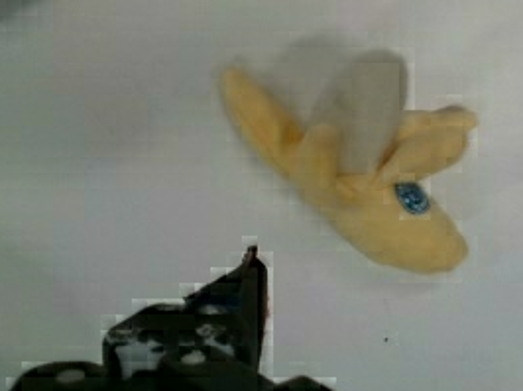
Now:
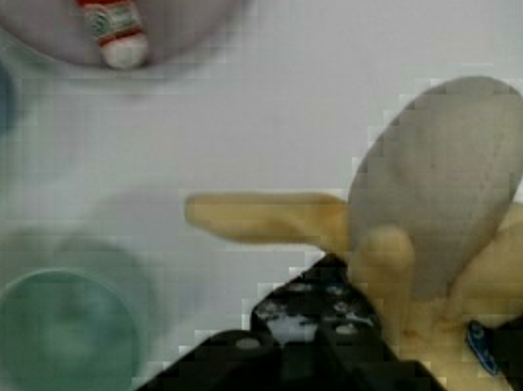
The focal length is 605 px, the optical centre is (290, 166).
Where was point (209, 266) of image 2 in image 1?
hidden
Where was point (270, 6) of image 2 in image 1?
out of view
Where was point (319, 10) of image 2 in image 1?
out of view
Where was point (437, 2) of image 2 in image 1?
out of view
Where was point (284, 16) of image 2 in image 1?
out of view
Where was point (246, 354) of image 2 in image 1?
on the gripper
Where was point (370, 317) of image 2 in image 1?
on the gripper
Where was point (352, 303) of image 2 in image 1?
on the gripper
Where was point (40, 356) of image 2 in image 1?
out of view
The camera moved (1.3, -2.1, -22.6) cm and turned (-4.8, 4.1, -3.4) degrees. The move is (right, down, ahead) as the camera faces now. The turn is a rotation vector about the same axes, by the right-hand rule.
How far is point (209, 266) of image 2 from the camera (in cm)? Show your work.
In image 1: hidden, so can't triangulate
Depth ≈ 49.3 cm
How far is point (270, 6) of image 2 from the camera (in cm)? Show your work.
In image 1: out of view, so can't triangulate
Depth ≈ 50.7 cm
